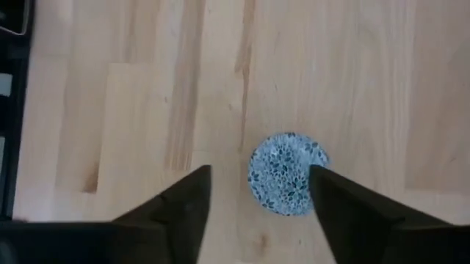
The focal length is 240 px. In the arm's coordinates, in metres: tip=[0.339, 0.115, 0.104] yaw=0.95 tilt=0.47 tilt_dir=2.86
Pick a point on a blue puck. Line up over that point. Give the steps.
Blue puck: at (287, 174)
Spot straight below the gripper: (266, 167)
Error right in the picture ≈ 0.014 m
Error up in the picture ≈ -0.005 m
Picture right, in the arm's axes = (cos(yaw), sin(yaw)) = (cos(0.95), sin(0.95)) = (0.582, 0.813)
Picture up, in the arm's axes = (-sin(yaw), cos(yaw)) = (-0.813, 0.582)
Move = error right × picture right + error up × picture up = 0.014 × (0.582, 0.813) + (-0.005) × (-0.813, 0.582) = (0.012, 0.008) m
Goal = tip + move = (0.339, 0.115) + (0.012, 0.008) = (0.351, 0.123) m
Length of the move = √(0.012² + 0.008²) = 0.014 m
Lined up before moving (within 0.02 m)? 0.014 < 0.02, so yes
